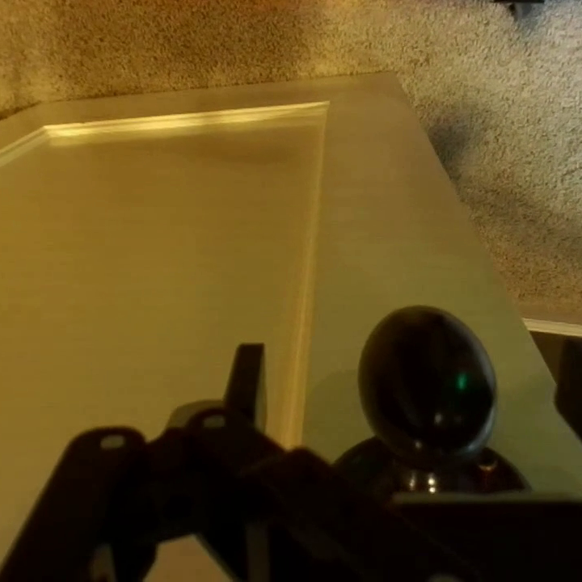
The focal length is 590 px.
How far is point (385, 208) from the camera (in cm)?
40.8
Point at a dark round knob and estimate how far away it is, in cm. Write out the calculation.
Position in the image: (426, 381)
Opposite edges: (426, 306), (426, 468)
Size in the image = 468 - 306 = 162 px
Physical size ~ 4.3 cm
Depth = focal length * physical size / size in the image = 590 * 4.3 / 162 = 15.7 cm
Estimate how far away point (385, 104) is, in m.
0.747
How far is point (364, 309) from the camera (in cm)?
29.1
